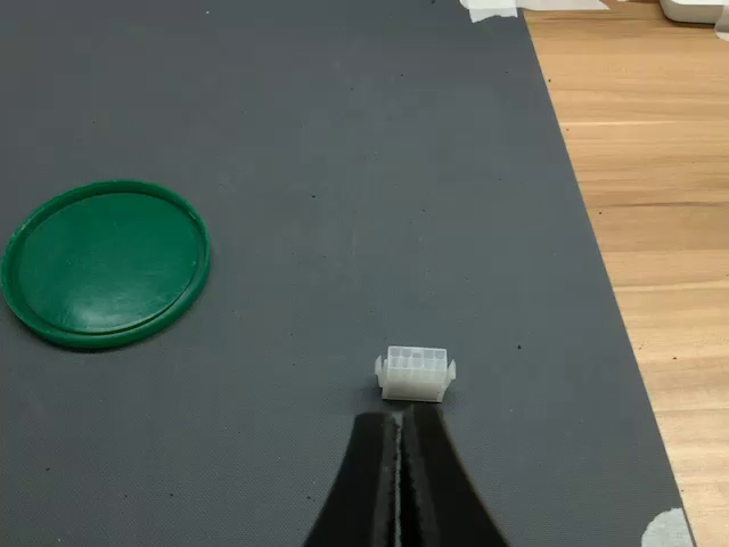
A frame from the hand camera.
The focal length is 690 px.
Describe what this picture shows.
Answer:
A round green lid and a small white plastic connector lie on a dark grey mat over a wooden surface, with dark gripper fingers reaching in from the bottom edge.
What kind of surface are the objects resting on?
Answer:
A dark grey mat on a wooden table
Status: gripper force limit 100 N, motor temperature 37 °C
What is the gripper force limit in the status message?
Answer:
100 N
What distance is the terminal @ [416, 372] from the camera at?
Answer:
25.9 cm
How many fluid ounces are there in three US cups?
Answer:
Three US cups hold 24 US fluid ounces.
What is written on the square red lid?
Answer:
The lid is round and green, with no visible writing.
